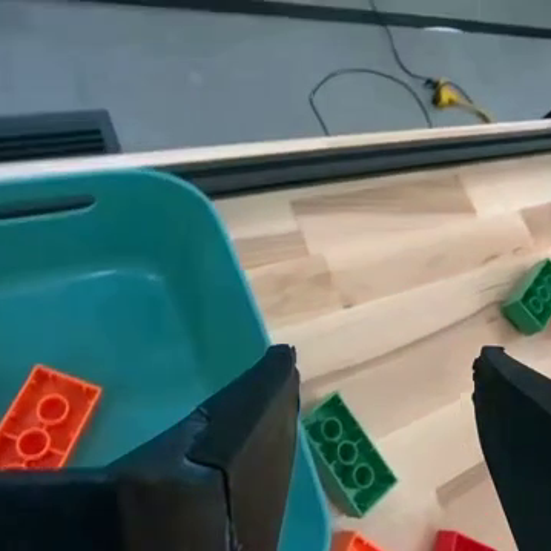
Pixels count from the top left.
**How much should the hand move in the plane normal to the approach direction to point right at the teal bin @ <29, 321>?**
left by 6.8 inches, down by 2.0 inches

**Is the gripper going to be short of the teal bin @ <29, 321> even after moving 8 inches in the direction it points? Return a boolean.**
false

